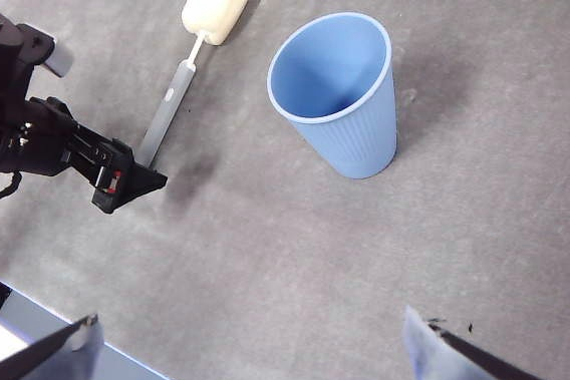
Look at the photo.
**Measured only along the gripper's pointing direction, how far away from the fingertips is the cup, in millimeters?**
Roughly 260 millimetres ahead of the tips.

**Tell me which way, left or right, the TCP should go for the cup.**
Easy: right.

